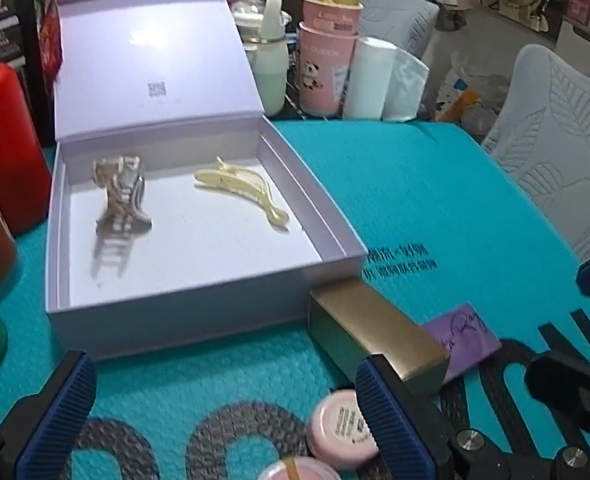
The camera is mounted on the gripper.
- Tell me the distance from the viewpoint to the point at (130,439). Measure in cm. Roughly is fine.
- ~21 centimeters
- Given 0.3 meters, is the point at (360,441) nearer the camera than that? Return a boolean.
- True
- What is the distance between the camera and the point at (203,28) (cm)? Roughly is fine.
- ~44 centimeters
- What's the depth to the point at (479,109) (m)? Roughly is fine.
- ~1.95 meters
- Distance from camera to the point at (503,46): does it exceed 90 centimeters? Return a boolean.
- True
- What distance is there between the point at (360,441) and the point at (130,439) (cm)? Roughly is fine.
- ~14 centimeters
